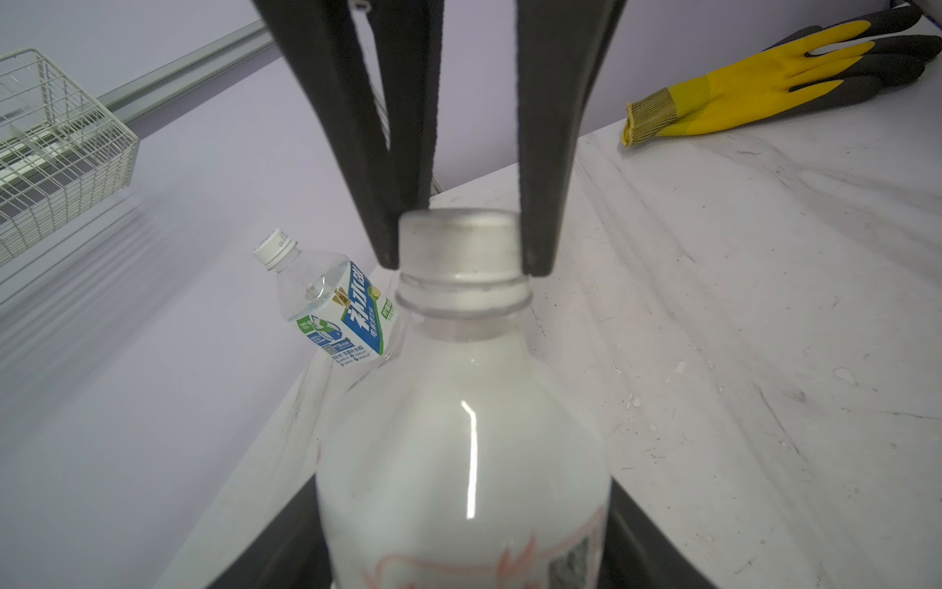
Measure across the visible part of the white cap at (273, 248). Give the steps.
True span ≈ 2.9 cm
Edge pixels: (261, 261), (287, 235)
Span in the image = √((287 - 261)² + (261 - 235)²) = 37 px
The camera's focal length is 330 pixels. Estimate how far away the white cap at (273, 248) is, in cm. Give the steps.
Distance from the camera = focal length × true span / span in the image = 330 × 2.9 / 37 = 25.9 cm
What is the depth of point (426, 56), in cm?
9.0
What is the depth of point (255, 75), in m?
0.553
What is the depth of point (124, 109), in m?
0.417
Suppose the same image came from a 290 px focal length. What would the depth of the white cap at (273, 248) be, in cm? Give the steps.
Distance from the camera = focal length × true span / span in the image = 290 × 2.9 / 37 = 22.7 cm
